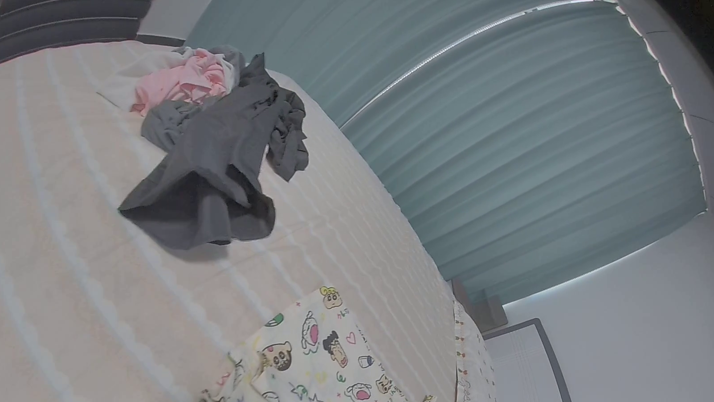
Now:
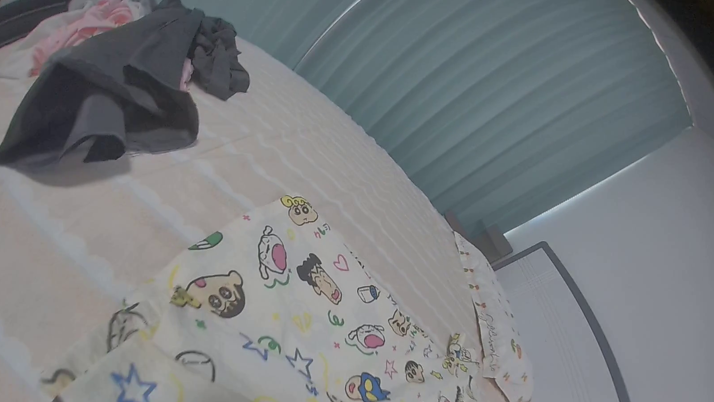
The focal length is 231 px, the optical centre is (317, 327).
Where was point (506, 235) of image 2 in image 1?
[504, 307]
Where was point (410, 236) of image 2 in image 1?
[410, 310]
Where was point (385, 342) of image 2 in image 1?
[370, 396]
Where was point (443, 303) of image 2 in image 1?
[426, 368]
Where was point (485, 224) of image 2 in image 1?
[487, 294]
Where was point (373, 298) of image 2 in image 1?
[368, 365]
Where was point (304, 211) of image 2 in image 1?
[333, 298]
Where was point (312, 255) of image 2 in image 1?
[333, 332]
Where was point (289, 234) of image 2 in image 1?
[321, 316]
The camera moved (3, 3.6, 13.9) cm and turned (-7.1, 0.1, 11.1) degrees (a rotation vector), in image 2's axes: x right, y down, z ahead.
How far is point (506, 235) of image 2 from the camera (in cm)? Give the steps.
Same point in image 1: (504, 307)
Lens distortion: too large to triangulate
Estimated depth ≈ 123.8 cm
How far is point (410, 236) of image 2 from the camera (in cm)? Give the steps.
Same point in image 1: (410, 310)
Lens distortion: too large to triangulate
Estimated depth ≈ 54.2 cm
